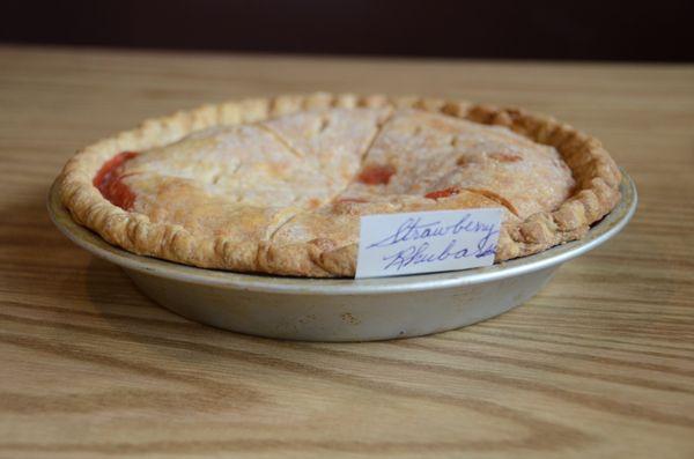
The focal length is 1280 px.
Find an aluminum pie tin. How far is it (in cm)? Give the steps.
Location: (344, 294)
Edges: (75, 243), (630, 215)
Apparent span = √((630 − 75)² + (243 − 215)²) = 556 px
Real span ≈ 22.5 cm
Distance = focal length × real span / apparent span = 1280 × 22.5 / 556 = 51.8 cm
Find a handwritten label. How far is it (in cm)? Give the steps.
Location: (427, 242)
Edges: (359, 250), (497, 232)
Apparent span = √((497 − 359)² + (250 − 232)²) = 139 px
Real span ≈ 5.4 cm
Distance = focal length × real span / apparent span = 1280 × 5.4 / 139 = 49.7 cm
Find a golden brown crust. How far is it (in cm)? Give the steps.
Location: (346, 219)
Edges: (64, 200), (619, 182)
Apparent span = √((619 − 64)² + (200 − 182)²) = 555 px
Real span ≈ 23.2 cm
Distance = focal length × real span / apparent span = 1280 × 23.2 / 555 = 53.5 cm
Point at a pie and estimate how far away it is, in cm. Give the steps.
Location: (331, 177)
Edges: (63, 191), (613, 168)
Apparent span = √((613 − 63)² + (191 − 168)²) = 550 px
Real span ≈ 25.3 cm
Distance = focal length × real span / apparent span = 1280 × 25.3 / 550 = 58.9 cm
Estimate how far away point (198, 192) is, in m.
0.561
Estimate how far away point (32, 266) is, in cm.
61.5
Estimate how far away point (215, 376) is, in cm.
51.5
